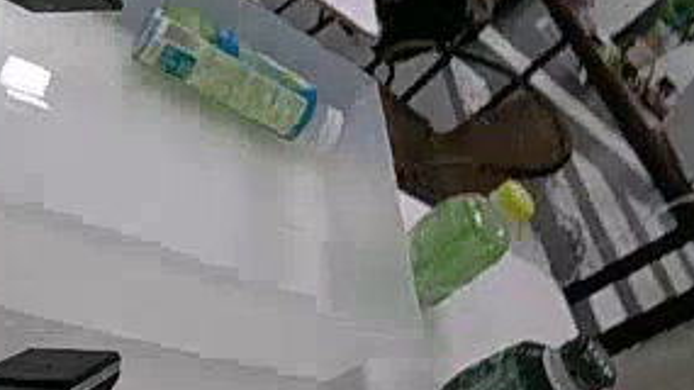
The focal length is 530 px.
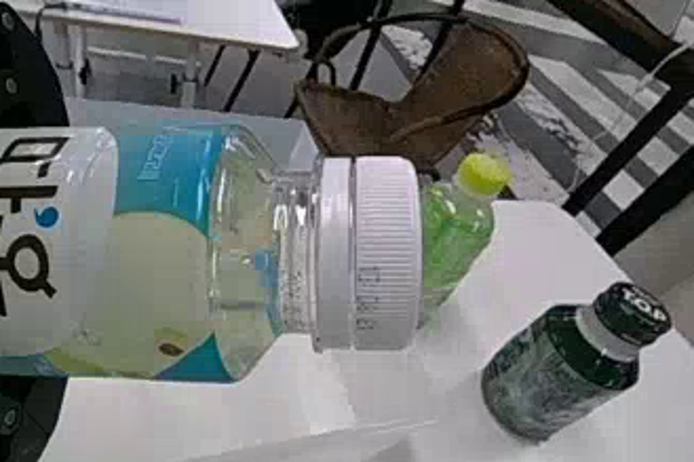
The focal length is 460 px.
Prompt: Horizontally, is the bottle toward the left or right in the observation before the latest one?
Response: left

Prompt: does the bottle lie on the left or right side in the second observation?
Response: right

